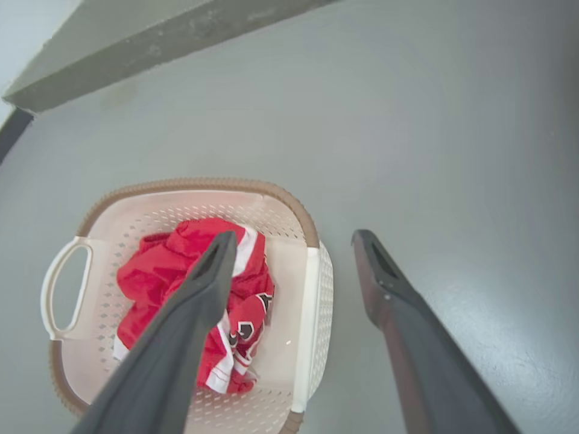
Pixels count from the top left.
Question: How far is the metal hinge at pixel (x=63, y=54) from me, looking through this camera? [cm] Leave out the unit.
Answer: metal hinge not found

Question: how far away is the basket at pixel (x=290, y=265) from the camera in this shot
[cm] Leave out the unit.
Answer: 35.6

